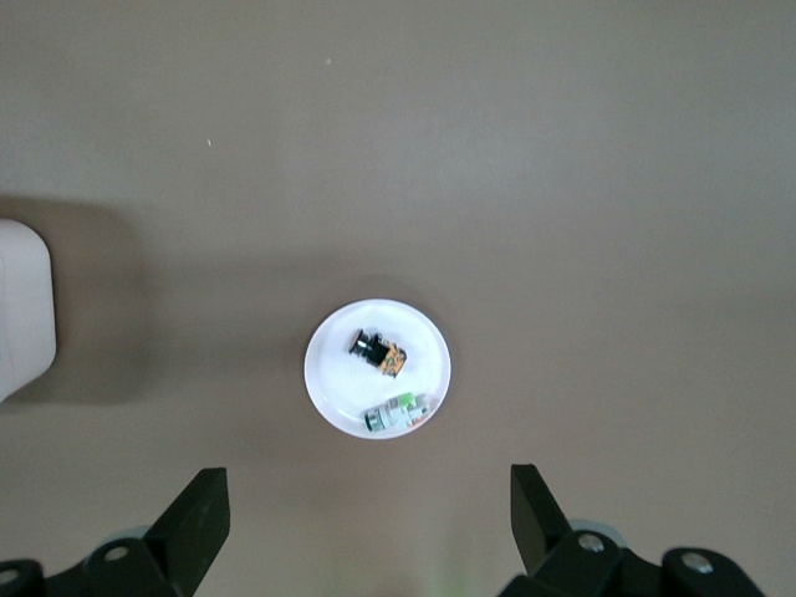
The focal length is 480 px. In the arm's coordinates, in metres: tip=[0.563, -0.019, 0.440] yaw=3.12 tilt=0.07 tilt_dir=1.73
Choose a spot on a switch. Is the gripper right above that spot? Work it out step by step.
Switch: at (377, 351)
Going straight down, the gripper lands at: (383, 280)
Offset right in the picture ≈ -0.008 m
Offset up in the picture ≈ -0.084 m
Picture right, in the arm's axes = (cos(yaw), sin(yaw)) = (cos(3.12), sin(3.12)) = (-1.000, 0.022)
Picture up, in the arm's axes = (-sin(yaw), cos(yaw)) = (-0.022, -1.000)
Move = offset right × picture right + offset up × picture up = -0.008 × (-1.000, 0.022) + (-0.084) × (-0.022, -1.000) = (0.010, 0.084) m
Target = tip + move = (0.563, -0.019) + (0.010, 0.084) = (0.573, 0.065) m
Distance to move = √(0.010² + 0.084²) = 0.085 m
Lined up (within 0.02 m)? 0.085 ≥ 0.02, so no
